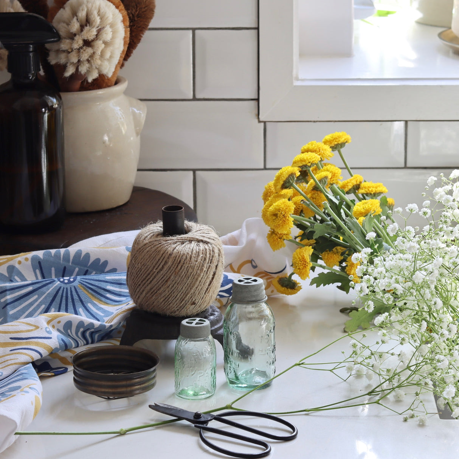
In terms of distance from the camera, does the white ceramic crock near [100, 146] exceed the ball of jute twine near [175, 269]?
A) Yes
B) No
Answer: A) Yes
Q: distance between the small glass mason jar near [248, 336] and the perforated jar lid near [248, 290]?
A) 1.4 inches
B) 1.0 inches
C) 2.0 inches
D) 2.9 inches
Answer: C) 2.0 inches
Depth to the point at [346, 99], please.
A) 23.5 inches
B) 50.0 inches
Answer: B) 50.0 inches
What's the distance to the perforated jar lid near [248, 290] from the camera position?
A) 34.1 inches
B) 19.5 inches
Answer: A) 34.1 inches
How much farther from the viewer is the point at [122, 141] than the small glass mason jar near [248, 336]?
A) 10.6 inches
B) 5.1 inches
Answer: A) 10.6 inches
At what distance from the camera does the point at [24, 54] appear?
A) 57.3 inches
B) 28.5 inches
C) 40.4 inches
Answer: C) 40.4 inches
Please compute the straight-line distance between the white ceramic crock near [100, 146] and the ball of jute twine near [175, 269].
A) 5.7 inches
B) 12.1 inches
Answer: B) 12.1 inches
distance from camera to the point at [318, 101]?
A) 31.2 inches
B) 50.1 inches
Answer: B) 50.1 inches
